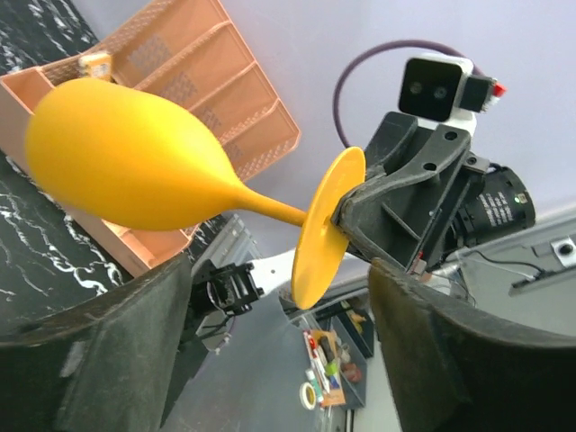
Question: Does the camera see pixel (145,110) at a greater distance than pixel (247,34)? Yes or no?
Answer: No.

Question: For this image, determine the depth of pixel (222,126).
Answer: Maybe 28.5 in.

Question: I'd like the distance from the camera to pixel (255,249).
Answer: Approximately 36.4 in.

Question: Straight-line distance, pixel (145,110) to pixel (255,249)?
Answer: Roughly 30.1 in in a straight line.

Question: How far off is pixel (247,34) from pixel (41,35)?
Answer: ~14.2 in

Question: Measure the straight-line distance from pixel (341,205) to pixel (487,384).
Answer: Estimated: 4.2 in.

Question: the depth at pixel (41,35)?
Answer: Maybe 23.7 in.

